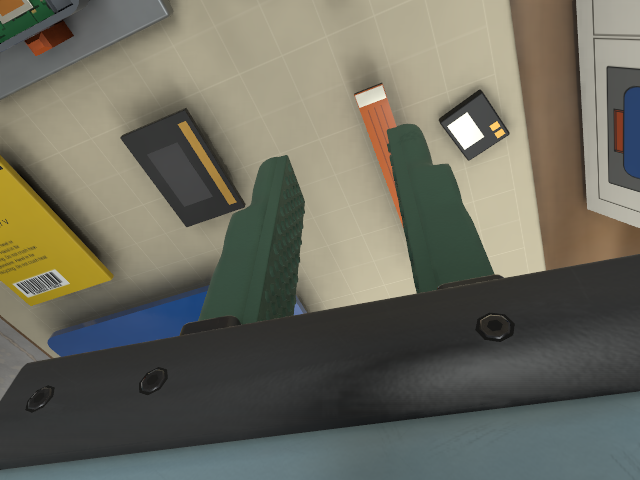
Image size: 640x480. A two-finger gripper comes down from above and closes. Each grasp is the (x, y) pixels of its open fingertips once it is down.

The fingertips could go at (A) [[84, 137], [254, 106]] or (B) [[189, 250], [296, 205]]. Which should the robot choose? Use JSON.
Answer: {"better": "A", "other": "misses"}

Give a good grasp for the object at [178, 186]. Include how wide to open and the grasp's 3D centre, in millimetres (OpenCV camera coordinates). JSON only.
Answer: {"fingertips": [[141, 182], [243, 143]], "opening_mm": 57, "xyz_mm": [-62, -36, 210]}

